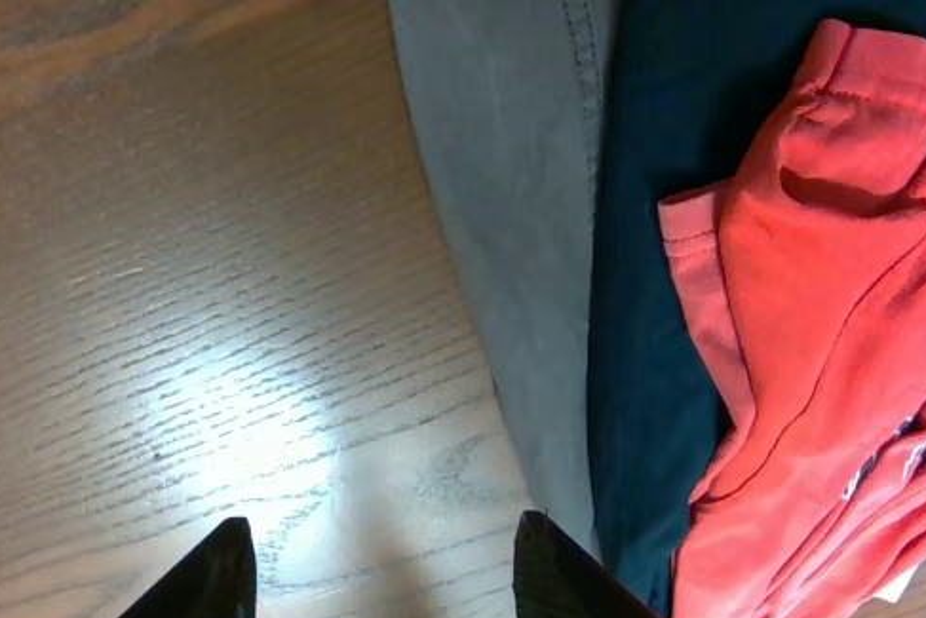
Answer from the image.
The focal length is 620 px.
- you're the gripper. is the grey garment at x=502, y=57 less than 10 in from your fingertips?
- yes
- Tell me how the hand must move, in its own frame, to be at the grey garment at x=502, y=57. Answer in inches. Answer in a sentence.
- Move 1.5 in to the right, 2.8 in up and 5.8 in forward.
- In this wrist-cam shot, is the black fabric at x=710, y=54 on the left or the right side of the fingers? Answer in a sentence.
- Relative to the end effector, the black fabric at x=710, y=54 falls on the right.
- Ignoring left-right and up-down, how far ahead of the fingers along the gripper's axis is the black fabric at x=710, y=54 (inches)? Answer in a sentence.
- The fingertips would draw even with the black fabric at x=710, y=54 after a forward move of 5.2 in.
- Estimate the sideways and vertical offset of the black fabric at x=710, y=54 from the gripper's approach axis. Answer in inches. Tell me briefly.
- You'd move 3.9 in to the right and 2.9 in up.
